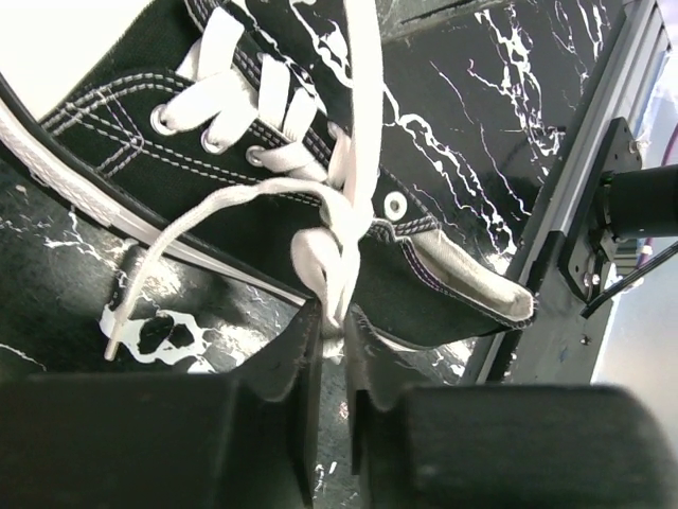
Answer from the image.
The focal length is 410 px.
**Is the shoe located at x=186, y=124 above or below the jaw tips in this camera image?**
Above.

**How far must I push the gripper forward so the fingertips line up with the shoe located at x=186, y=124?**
3.5 cm.

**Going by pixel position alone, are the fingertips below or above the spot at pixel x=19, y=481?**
Above.

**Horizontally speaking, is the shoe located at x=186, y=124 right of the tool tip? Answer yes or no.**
No.

